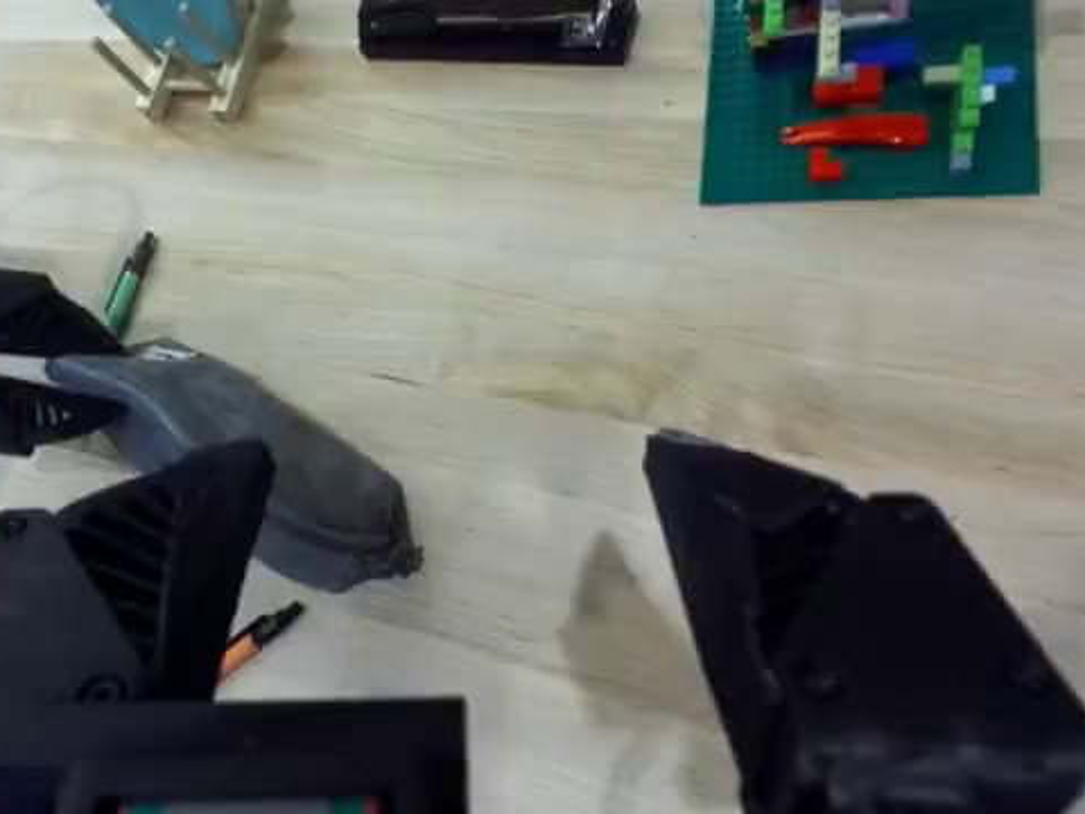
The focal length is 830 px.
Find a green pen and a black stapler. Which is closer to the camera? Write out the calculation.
Green pen: pixel (134, 270), depth ≈ 57.8 cm
Black stapler: pixel (561, 32), depth ≈ 50.5 cm
Comparison: 50.5 < 57.8
Closer: black stapler
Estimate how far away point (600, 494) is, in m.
0.436
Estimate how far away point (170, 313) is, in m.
0.567
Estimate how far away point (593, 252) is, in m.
0.475
